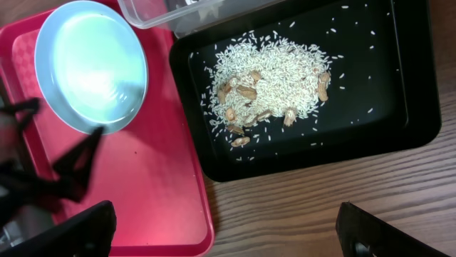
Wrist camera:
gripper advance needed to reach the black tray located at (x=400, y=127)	7.3 inches
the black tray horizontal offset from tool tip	Right by 8.3 inches
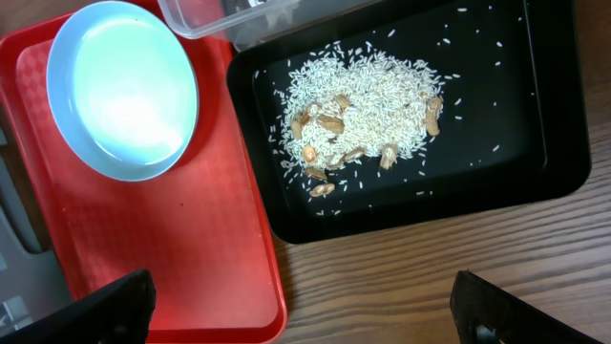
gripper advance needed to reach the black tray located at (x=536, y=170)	7.3 inches
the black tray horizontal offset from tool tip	Right by 8.3 inches
